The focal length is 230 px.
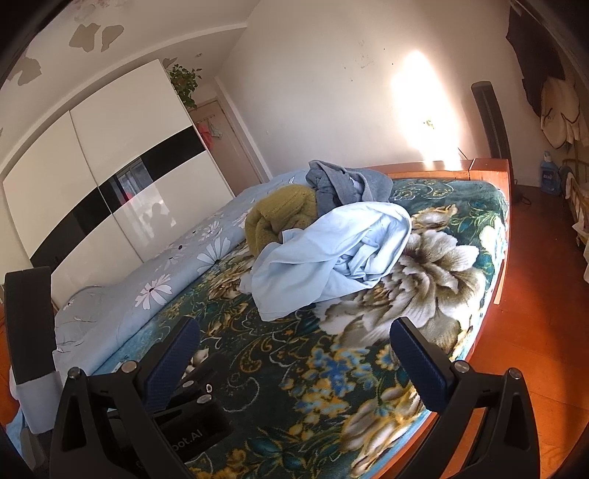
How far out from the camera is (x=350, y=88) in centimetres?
153.1

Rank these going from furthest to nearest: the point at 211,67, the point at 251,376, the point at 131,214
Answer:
the point at 211,67, the point at 131,214, the point at 251,376

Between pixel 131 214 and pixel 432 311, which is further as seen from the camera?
pixel 131 214

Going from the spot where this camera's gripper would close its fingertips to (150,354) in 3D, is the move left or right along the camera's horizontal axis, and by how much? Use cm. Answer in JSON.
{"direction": "left", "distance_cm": 5.9}

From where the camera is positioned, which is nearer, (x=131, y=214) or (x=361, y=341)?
(x=361, y=341)

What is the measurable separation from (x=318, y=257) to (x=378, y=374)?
16.4cm

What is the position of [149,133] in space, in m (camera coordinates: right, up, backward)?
(-1.266, 1.049, -1.481)

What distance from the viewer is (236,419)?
227 mm

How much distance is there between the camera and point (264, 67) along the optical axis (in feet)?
6.507

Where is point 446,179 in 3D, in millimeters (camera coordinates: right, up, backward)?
(412, 197, -481)

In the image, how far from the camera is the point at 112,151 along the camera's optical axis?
4.343 feet

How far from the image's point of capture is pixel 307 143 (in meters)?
2.448

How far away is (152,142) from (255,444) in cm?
214.6

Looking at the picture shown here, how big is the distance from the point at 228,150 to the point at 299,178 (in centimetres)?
300.6

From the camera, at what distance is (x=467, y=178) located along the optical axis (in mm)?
443

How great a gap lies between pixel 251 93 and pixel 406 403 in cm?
334.6

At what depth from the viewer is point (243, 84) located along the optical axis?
2455mm

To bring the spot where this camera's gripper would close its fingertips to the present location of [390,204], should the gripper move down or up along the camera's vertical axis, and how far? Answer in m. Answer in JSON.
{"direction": "up", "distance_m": 0.099}

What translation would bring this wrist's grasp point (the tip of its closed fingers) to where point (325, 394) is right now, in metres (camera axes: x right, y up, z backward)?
(0.036, -0.123, -0.089)

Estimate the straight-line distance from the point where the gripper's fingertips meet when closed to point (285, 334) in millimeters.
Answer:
216

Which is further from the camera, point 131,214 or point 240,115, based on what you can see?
point 240,115

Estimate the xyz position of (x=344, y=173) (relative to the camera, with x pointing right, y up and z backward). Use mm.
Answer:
(112, 175, -464)

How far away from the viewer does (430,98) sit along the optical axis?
3.603 ft

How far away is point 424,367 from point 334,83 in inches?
87.41

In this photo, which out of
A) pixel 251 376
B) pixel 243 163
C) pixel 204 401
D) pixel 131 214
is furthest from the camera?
pixel 243 163

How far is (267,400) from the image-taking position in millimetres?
240

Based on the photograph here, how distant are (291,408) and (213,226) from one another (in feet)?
3.103
